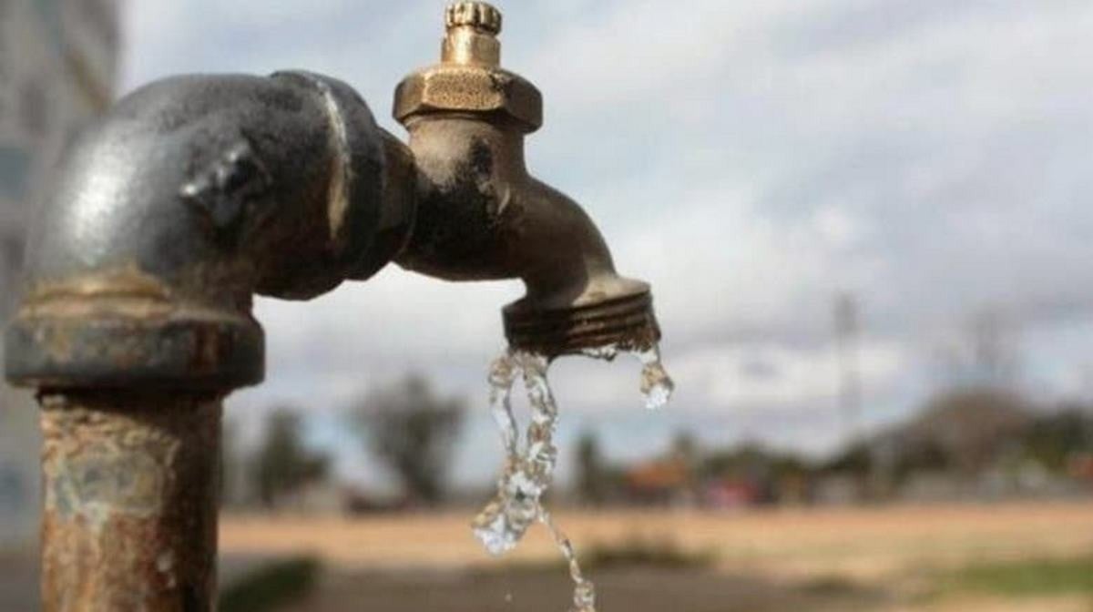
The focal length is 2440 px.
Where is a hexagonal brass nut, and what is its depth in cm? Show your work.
Location: (469, 94)
Opposite edges: (395, 89), (541, 98)
Size in the image = √((541 − 395)² + (98 − 89)²) = 146 px
Actual size ≈ 2.5 cm
Depth = focal length × actual size ÷ size in the image = 2440 × 2.5 ÷ 146 = 41.8 cm
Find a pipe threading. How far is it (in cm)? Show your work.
Location: (585, 327)
Opposite edges: (505, 333), (656, 321)
Size in the image = √((656 − 505)² + (333 − 321)²) = 151 px
Actual size ≈ 2.7 cm
Depth = focal length × actual size ÷ size in the image = 2440 × 2.7 ÷ 151 = 43.6 cm
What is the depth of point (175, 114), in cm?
37.3
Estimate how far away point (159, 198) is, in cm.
36.5
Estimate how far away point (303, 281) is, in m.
0.392
